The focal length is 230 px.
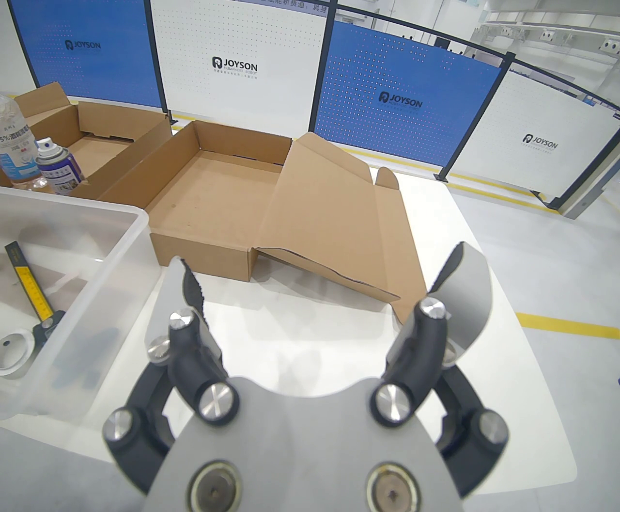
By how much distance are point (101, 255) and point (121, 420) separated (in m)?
0.326

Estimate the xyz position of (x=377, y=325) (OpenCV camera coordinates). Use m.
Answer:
(0.091, 0.103, 0.304)

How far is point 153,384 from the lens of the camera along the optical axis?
2.88 inches

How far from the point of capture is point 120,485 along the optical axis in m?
0.167

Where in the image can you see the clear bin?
[72,208]

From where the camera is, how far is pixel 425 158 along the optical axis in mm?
2390

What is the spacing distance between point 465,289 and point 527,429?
318 mm

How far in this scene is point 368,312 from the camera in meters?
0.314

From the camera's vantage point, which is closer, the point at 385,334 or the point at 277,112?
the point at 385,334

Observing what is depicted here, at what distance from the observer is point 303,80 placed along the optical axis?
2028mm

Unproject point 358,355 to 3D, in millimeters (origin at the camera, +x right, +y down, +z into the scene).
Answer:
(59, 129, 274)

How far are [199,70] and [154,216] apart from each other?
242.8 centimetres

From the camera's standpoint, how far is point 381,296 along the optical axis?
29.2 centimetres

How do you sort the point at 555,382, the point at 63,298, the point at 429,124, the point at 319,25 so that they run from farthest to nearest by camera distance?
the point at 429,124 > the point at 319,25 > the point at 555,382 > the point at 63,298

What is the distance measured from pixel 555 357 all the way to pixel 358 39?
2546 mm

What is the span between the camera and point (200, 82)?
211.9cm

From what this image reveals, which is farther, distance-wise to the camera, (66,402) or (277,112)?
(277,112)

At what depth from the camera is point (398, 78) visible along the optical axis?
6.310 feet
